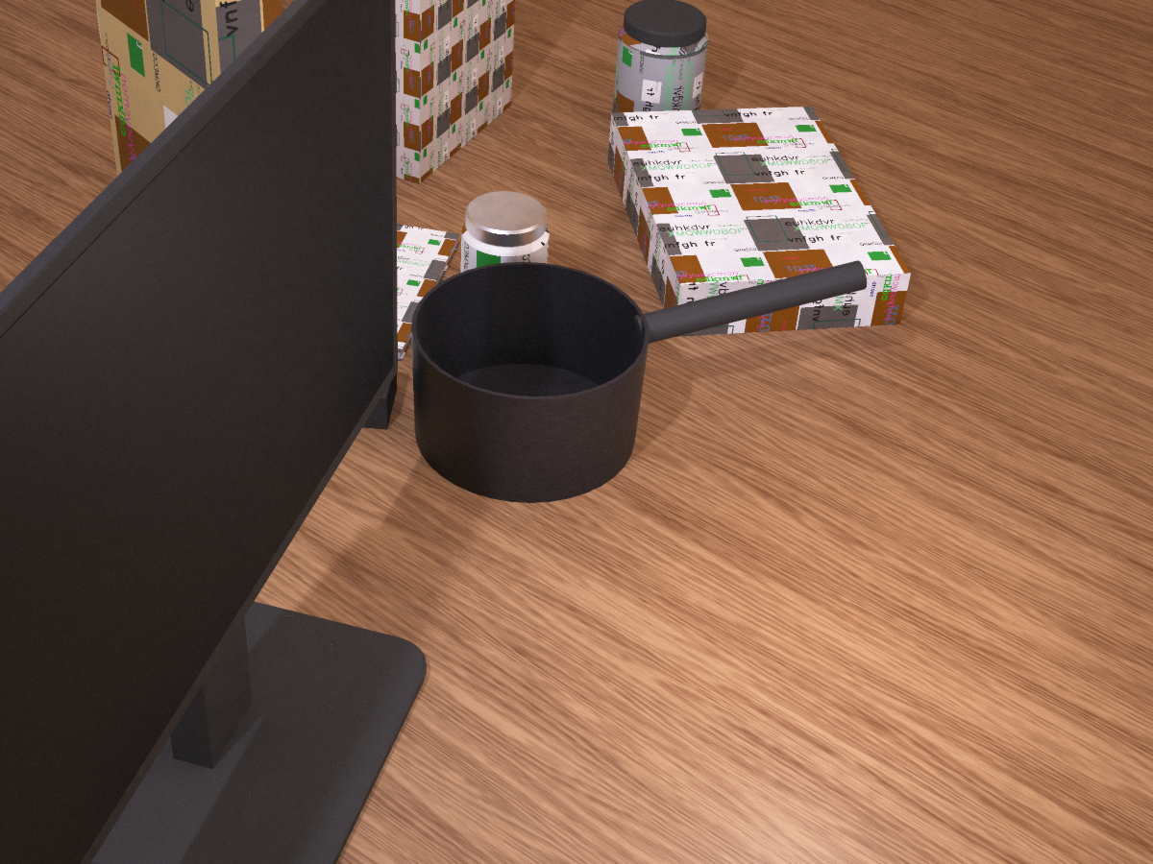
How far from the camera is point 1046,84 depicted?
177.8cm

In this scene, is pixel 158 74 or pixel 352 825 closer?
pixel 352 825

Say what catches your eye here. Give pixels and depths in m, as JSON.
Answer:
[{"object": "jar", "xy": [660, 58], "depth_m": 1.578}]

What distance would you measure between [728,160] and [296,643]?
652 mm

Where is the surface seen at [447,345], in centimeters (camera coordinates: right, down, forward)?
(-9.8, -6.6, 128.4)

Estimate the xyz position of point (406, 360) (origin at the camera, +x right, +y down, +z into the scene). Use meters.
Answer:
(-0.133, -0.056, 1.331)

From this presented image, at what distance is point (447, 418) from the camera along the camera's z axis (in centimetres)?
118.3

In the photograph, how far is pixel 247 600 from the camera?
0.957m

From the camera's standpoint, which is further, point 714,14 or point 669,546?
point 714,14

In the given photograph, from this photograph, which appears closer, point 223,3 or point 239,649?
point 239,649

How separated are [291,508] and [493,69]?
2.393 feet

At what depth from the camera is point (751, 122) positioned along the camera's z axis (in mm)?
1563

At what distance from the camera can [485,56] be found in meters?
1.581

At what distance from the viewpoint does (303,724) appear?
1.020 m

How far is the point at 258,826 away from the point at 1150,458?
2.390 feet

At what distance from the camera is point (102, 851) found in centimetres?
94.0

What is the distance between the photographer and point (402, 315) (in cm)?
136.1

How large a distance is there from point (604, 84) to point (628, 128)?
0.195 metres
